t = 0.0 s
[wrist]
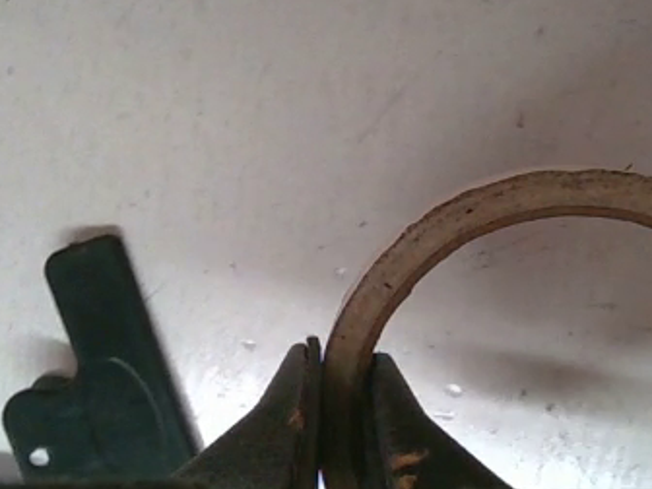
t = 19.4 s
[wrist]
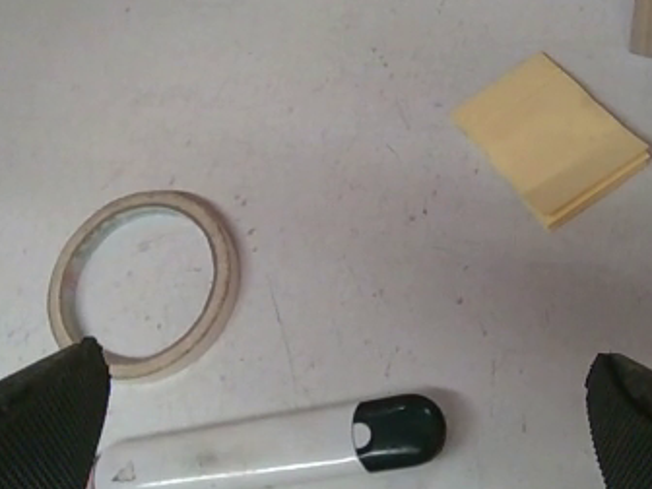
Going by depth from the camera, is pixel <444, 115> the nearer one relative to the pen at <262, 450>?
no
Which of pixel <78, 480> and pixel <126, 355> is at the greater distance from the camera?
pixel <126, 355>
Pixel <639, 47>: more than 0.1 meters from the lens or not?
yes
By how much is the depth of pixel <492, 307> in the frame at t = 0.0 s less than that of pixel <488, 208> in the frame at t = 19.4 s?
0.131 meters
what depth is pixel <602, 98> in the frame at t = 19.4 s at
0.335 meters
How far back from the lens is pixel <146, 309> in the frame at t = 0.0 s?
0.215 meters
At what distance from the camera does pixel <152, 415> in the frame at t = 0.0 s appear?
0.212 meters
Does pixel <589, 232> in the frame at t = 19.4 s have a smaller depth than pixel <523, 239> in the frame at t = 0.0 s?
no
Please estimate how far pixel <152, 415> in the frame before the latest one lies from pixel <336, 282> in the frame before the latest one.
0.063 meters
